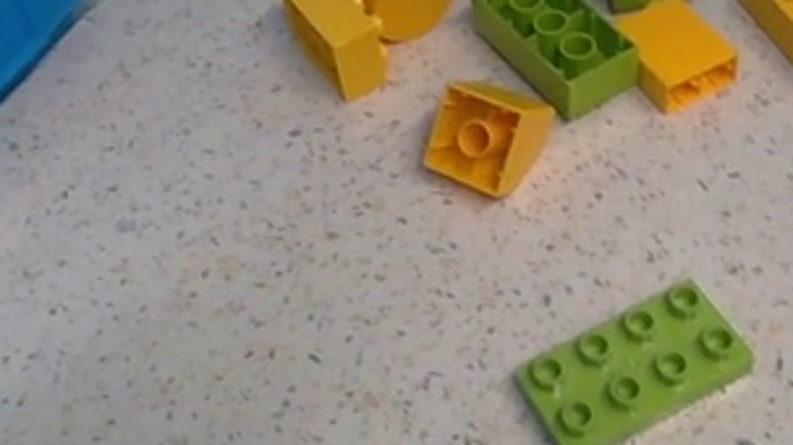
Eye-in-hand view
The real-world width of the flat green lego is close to 1.3 in.
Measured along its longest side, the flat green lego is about 2.5 in.
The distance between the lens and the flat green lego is 11.8 in.
